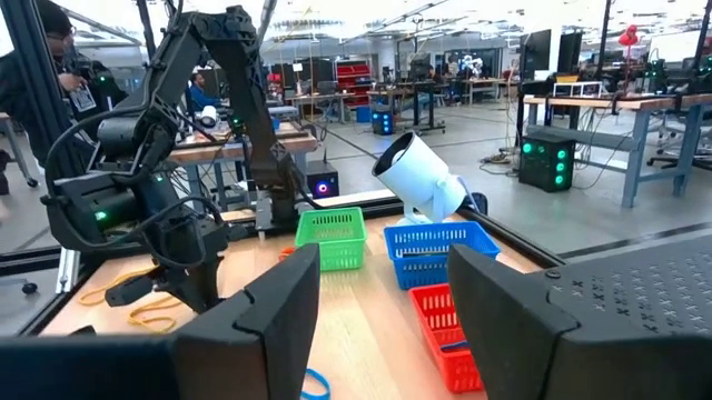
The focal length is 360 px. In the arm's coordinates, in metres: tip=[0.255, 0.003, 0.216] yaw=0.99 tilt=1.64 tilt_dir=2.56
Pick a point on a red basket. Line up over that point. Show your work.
Red basket: pixel (431, 298)
Going straight down, the gripper lands: below the picture
Gap right in the picture: about 0.063 m
Gap up in the picture: about 0.267 m
Picture right, in the arm's axes = (cos(yaw), sin(yaw)) = (cos(0.99), sin(0.99)) = (0.549, 0.836)
Picture up, in the arm's axes = (-sin(yaw), cos(yaw)) = (-0.836, 0.549)
Move = gap right * picture right + gap up * picture up = 0.063 * (0.549, 0.836) + 0.267 * (-0.836, 0.549) = (-0.189, 0.199) m
Target = tip + move = (0.255, 0.003) + (-0.189, 0.199) = (0.066, 0.202) m
Distance to move = sqrt((-0.189)^2 + 0.199^2) = 0.274 m
Already lined up (within 0.02 m)? 0.274 >= 0.02, so no
